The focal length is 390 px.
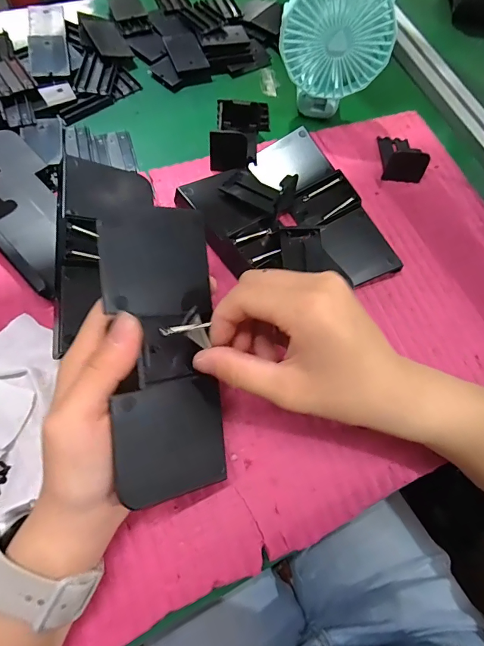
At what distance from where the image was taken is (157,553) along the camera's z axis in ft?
0.846

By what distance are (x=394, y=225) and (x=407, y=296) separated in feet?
0.238

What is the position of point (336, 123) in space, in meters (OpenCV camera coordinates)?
(0.103, -0.216, 0.408)

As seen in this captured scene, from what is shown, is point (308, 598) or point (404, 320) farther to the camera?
point (308, 598)

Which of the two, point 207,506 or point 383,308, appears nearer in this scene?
point 207,506

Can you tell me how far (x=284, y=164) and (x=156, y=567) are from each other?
1.089 ft

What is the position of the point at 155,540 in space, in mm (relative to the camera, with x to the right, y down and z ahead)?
(-53, 135, 260)

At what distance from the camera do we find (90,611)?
24.6 centimetres

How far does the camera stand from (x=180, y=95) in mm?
399

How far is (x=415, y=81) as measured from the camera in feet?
1.467

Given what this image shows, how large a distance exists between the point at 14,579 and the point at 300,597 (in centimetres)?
40.6

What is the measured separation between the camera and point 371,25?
1.049 feet

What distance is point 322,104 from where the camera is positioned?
39.1 centimetres

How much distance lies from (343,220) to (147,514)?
268 millimetres

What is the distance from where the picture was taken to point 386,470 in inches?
11.14

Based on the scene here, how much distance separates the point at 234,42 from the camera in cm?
42.0

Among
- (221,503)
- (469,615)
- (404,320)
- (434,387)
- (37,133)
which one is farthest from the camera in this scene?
(469,615)

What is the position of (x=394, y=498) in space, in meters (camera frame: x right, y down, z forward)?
(0.193, 0.219, 0.501)

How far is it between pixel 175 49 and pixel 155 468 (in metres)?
0.419

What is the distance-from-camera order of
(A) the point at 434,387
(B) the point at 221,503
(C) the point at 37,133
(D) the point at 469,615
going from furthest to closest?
1. (D) the point at 469,615
2. (C) the point at 37,133
3. (B) the point at 221,503
4. (A) the point at 434,387

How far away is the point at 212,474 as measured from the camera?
245 mm

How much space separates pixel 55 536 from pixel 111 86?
39.1 centimetres

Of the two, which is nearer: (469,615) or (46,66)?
(46,66)
